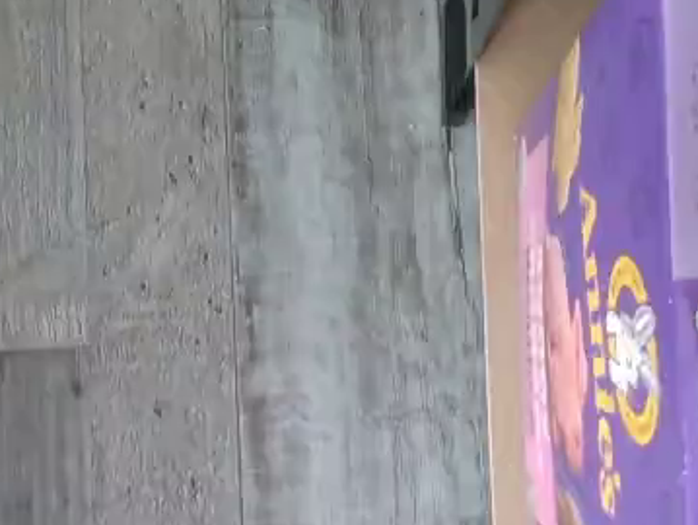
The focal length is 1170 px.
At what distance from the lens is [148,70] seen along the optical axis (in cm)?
46.3

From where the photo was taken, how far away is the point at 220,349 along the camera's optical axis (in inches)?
17.85

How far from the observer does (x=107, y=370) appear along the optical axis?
453mm

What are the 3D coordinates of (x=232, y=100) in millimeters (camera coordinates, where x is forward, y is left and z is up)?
(463, 46, 64)

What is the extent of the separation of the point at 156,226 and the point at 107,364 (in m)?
0.057

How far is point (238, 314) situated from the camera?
0.455m

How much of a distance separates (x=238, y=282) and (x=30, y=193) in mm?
89

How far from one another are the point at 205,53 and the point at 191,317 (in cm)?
10.5

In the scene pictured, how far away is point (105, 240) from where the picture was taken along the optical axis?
0.457 meters

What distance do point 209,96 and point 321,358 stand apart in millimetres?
113

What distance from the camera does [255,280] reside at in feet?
1.496

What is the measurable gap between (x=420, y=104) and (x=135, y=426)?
0.168m

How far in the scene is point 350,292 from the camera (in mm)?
456

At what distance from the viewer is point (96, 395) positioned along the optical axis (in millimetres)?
452

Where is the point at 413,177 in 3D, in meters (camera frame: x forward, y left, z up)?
(0.460, -0.025, 0.033)

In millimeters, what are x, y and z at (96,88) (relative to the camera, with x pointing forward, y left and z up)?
(463, 100, 69)

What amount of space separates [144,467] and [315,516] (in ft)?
0.224

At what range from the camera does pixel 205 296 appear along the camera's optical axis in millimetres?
455
